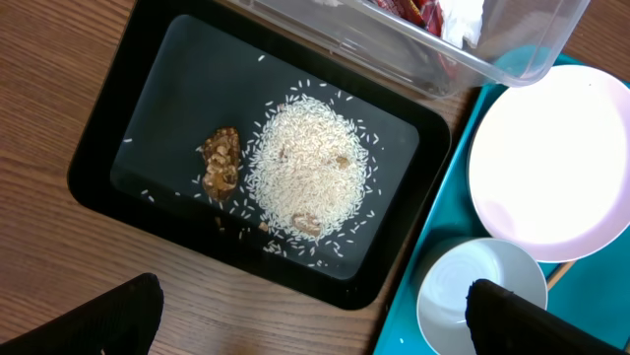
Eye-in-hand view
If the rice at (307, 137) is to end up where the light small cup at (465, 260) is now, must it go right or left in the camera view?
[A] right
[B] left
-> A
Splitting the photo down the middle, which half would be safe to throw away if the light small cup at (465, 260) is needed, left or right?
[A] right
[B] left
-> B
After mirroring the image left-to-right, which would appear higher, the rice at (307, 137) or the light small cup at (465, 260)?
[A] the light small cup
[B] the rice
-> B
